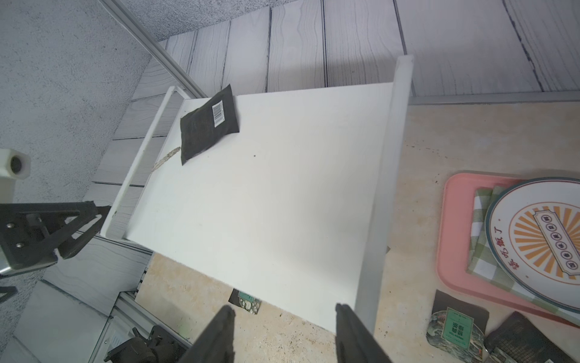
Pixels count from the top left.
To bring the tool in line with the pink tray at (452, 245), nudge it right.
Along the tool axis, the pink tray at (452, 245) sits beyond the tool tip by 9.7 in.
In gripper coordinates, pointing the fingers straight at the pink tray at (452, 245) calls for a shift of 12.5 in to the right and 6.6 in down.
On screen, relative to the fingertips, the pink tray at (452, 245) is higher.
